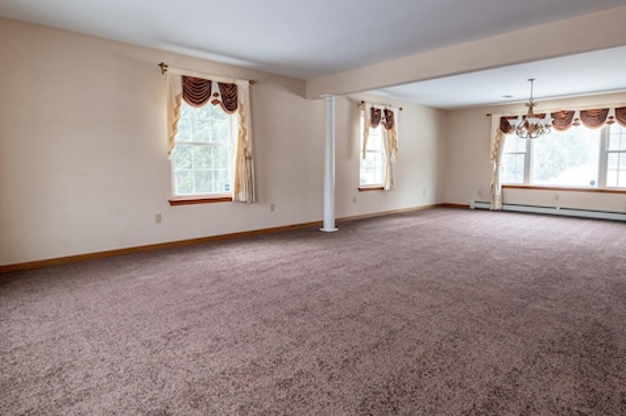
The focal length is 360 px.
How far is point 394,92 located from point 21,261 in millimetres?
6241

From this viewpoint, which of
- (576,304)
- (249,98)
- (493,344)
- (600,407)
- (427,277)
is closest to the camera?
(600,407)

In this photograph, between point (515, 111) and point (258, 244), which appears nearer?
point (258, 244)

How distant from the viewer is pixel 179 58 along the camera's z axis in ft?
15.4

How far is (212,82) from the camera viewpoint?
4.95 m

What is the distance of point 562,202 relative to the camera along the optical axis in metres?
7.58

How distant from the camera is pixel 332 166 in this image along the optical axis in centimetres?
609

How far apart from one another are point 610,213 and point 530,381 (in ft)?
23.0

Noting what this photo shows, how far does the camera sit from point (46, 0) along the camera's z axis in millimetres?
3131

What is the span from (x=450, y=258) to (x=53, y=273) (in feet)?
14.0

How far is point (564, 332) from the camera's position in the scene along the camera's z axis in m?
2.42

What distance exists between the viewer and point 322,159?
649cm

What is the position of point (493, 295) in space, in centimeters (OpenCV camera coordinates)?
(152, 73, 307)

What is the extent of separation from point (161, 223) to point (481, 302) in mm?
3837

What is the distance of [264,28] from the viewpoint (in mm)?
3722

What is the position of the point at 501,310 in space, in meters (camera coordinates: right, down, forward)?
(1.43, 0.77, 2.77)

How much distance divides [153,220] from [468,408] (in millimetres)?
4144

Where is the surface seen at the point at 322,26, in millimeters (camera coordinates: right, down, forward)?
(97, -1889, 3666)

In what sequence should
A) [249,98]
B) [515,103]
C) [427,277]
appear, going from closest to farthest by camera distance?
[427,277] < [249,98] < [515,103]

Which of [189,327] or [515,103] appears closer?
[189,327]

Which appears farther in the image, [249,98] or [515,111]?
[515,111]

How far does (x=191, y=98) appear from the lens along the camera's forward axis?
4.76 m

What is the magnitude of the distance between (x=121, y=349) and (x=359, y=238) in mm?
3668
